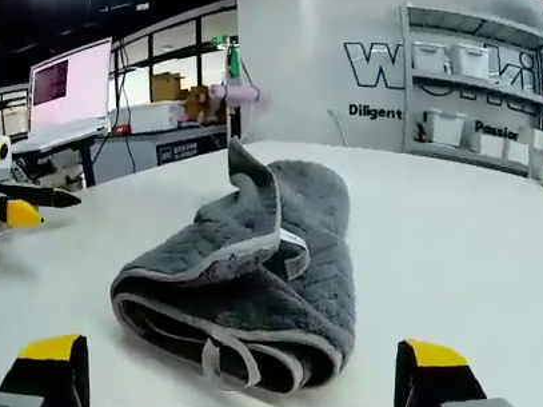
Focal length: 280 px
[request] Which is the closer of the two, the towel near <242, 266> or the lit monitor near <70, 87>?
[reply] Out of the towel near <242, 266> and the lit monitor near <70, 87>, closest to the camera is the towel.
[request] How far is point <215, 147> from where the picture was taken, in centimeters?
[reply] The camera sees point <215, 147> at a depth of 267.7 cm.
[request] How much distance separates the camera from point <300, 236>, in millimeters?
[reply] The camera is separated from point <300, 236> by 231 mm.
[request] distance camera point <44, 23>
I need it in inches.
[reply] From the lens, point <44, 23> is about 18.0 in away.
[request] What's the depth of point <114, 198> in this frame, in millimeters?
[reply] The depth of point <114, 198> is 463 mm.
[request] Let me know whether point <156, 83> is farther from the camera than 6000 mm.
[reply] No
